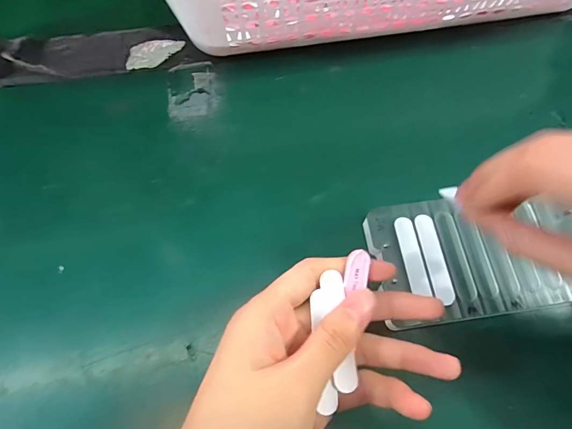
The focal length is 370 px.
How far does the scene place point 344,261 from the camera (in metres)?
0.171

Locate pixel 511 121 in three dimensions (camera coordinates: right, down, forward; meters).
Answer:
(0.152, -0.062, 0.245)

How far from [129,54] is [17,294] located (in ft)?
0.586

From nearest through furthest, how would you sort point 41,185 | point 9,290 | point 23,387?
1. point 23,387
2. point 9,290
3. point 41,185

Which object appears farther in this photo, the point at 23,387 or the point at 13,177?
the point at 13,177

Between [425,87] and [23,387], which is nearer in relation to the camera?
[23,387]

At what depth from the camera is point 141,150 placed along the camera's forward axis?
0.792ft

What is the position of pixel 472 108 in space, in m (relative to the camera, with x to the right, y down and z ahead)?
(0.128, -0.073, 0.250)

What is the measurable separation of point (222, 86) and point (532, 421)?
0.272m

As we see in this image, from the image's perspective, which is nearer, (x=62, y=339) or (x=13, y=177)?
(x=62, y=339)

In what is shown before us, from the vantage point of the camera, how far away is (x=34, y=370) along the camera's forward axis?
0.197 meters

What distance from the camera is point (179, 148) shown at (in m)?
0.244

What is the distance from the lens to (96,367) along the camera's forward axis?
0.196 meters

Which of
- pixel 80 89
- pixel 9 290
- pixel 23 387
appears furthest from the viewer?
pixel 80 89

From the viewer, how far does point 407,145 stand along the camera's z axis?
0.235 meters

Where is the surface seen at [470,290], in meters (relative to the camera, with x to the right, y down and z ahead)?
(0.100, 0.041, 0.197)

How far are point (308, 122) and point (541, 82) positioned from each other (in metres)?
0.175

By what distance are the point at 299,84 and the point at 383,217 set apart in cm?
11.8

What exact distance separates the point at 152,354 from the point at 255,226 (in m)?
0.089

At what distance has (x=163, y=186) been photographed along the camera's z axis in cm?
23.2

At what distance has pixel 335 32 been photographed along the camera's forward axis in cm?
26.3

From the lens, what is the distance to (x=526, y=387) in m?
0.191

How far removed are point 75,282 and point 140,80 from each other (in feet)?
0.474
